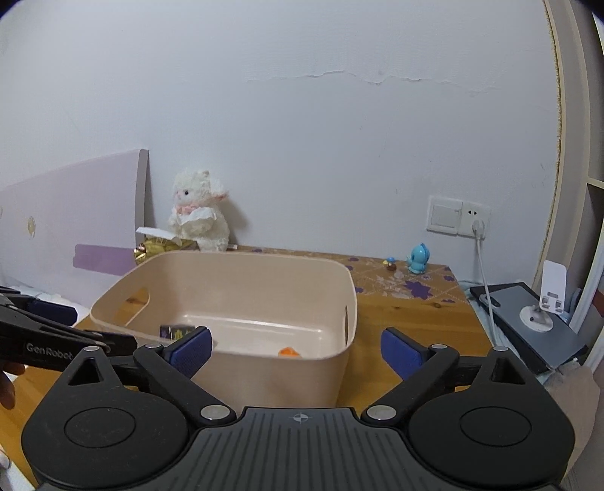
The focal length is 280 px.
Q: Judge whether the tiny figurine at x=390, y=264 lies more than 140 cm away from the camera. Reply YES or NO.
A: NO.
Q: Verify: point x=120, y=436 has smaller depth from the camera than the blue toy at x=417, y=261. Reply YES or NO.
A: YES.
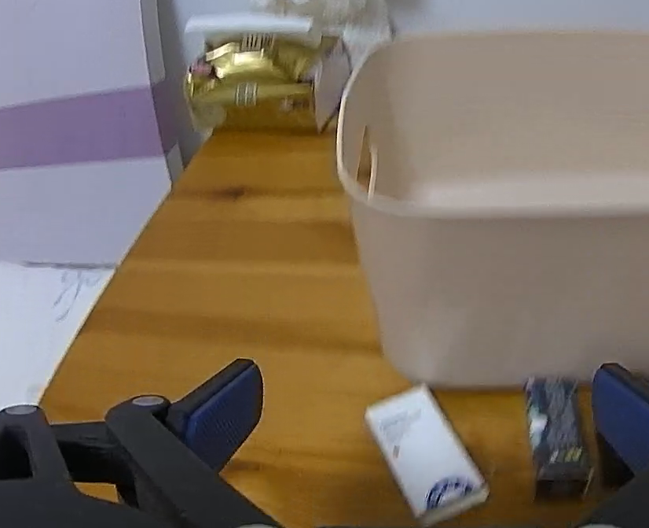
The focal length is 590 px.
Q: Judge whether the beige bin at x=625, y=266 lies more than 40 cm away from the camera. Reply YES or NO.
A: NO.
Q: Verify: point x=271, y=127 has smaller depth from the camera than point x=268, y=381. Reply YES or NO.
A: NO.
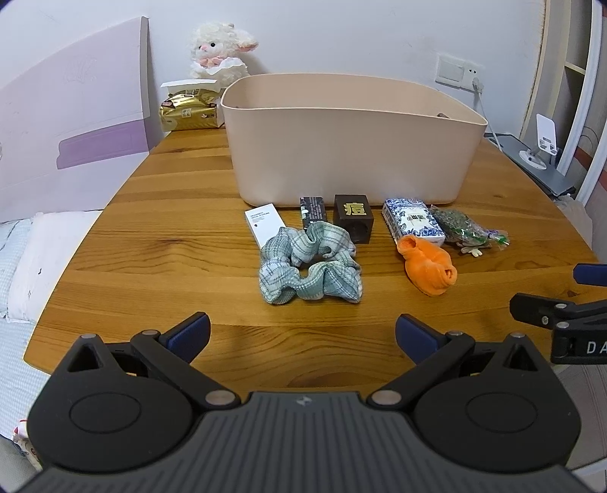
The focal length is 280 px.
Q: Judge whether the green scrunchie at x=309, y=271 lies more than 40 cm away from the camera. Reply YES or NO.
A: NO.
Q: Verify: point x=333, y=448 has smaller depth from the camera than the wooden table at x=171, y=247. Reply YES or NO.
A: YES.
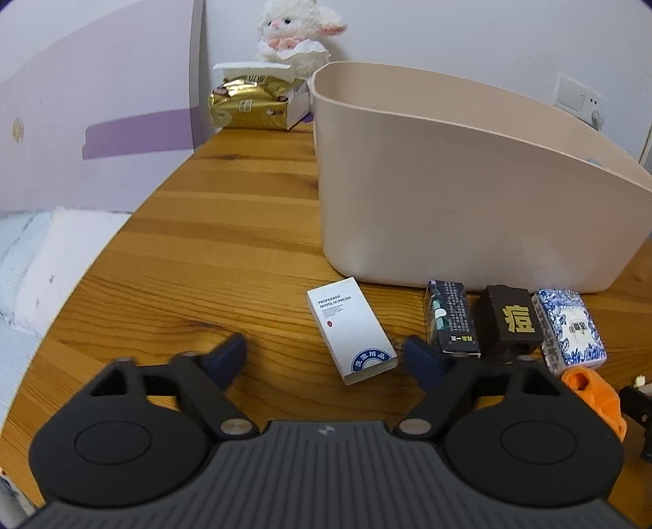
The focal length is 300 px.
Q: Judge whether the white plush lamb at x=294, y=36 lies more than 76 cm away from the camera. Reply YES or NO.
A: NO.
Q: Verify: the blue-and-white tissue pack at x=568, y=327 has smaller depth from the camera than the gold tissue pack at x=253, y=103. Reply YES or NO.
A: YES.
